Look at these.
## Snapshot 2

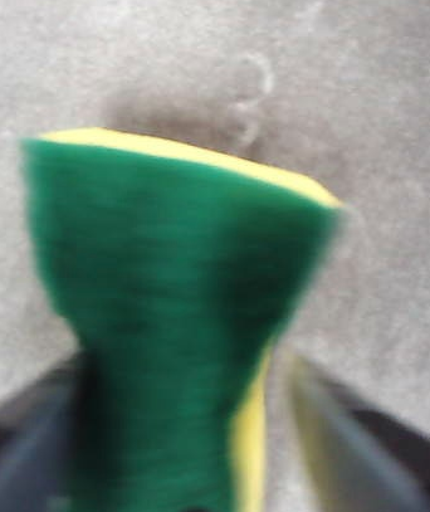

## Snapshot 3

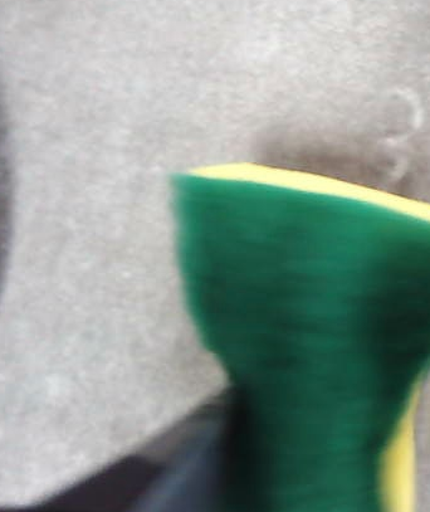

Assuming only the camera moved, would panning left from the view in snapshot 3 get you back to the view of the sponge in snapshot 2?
No.
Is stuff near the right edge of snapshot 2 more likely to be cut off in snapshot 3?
Yes.
